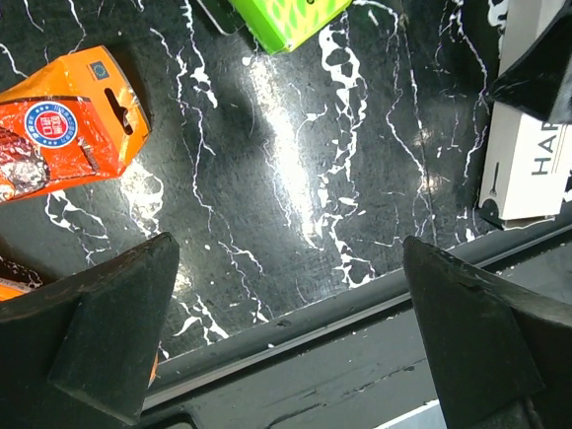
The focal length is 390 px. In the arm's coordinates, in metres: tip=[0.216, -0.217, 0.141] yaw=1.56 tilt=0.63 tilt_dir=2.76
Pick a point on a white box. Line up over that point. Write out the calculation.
White box: at (530, 150)
Where the gripper would land: (247, 171)
Offset right in the image ≈ 0.202 m
Offset up in the image ≈ 0.015 m
Image right, in the arm's axes = (cos(yaw), sin(yaw)) = (cos(1.56), sin(1.56)) = (0.011, 1.000)
Image up, in the arm's axes = (-sin(yaw), cos(yaw)) = (-1.000, 0.011)
Move = offset right · image right + offset up · image up = 0.202 · (0.011, 1.000) + 0.015 · (-1.000, 0.011) = (-0.013, 0.202) m
Goal = tip + move = (0.216, -0.217) + (-0.013, 0.202) = (0.203, -0.015) m
Length of the move = √((-0.013)² + 0.202²) = 0.202 m
Lined up to begin with (within 0.02 m)? 0.202 ≥ 0.02, so no
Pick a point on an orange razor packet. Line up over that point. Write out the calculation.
Orange razor packet: at (67, 128)
Where the gripper would land: (247, 171)
Offset right in the image ≈ -0.103 m
Offset up in the image ≈ 0.034 m
Image right, in the arm's axes = (cos(yaw), sin(yaw)) = (cos(1.56), sin(1.56)) = (0.011, 1.000)
Image up, in the arm's axes = (-sin(yaw), cos(yaw)) = (-1.000, 0.011)
Move = offset right · image right + offset up · image up = -0.103 · (0.011, 1.000) + 0.034 · (-1.000, 0.011) = (-0.035, -0.103) m
Goal = tip + move = (0.216, -0.217) + (-0.035, -0.103) = (0.181, -0.320) m
Length of the move = √((-0.035)² + (-0.103)²) = 0.109 m
Lined up to begin with (within 0.02 m)? 0.109 ≥ 0.02, so no
